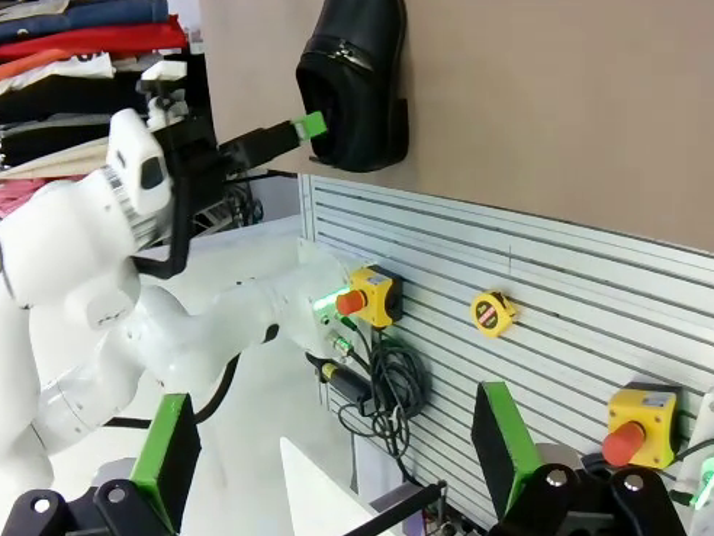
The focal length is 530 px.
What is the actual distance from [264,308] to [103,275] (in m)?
0.462

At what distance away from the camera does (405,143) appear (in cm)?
55.9

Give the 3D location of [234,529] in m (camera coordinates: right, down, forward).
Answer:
(-0.552, 1.217, 2.198)

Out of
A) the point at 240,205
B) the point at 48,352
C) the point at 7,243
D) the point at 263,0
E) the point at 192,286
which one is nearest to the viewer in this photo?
the point at 7,243

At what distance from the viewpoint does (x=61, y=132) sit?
1566 millimetres

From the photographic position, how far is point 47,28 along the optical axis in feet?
4.553

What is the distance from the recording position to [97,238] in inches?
16.58

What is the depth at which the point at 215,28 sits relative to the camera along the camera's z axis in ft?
2.874

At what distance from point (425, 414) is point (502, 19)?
68.5cm

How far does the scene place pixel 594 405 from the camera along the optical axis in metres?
0.610

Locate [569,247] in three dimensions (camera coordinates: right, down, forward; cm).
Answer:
(25.2, -2.2, 59.1)

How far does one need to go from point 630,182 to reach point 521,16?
0.168 meters

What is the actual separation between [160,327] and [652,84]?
2.417ft

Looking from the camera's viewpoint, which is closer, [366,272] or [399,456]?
[366,272]

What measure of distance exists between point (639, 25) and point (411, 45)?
255mm

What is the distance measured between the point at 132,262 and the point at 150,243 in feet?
0.085

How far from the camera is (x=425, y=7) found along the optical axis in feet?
1.596

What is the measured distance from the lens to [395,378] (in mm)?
914

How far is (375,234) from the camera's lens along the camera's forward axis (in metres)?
0.895

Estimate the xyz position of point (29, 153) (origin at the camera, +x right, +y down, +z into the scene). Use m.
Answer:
(-1.107, -0.382, 1.521)

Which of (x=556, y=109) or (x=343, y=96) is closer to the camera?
(x=556, y=109)

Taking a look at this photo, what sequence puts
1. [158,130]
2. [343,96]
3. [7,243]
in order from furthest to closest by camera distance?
1. [343,96]
2. [158,130]
3. [7,243]

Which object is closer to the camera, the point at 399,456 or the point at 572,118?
the point at 572,118
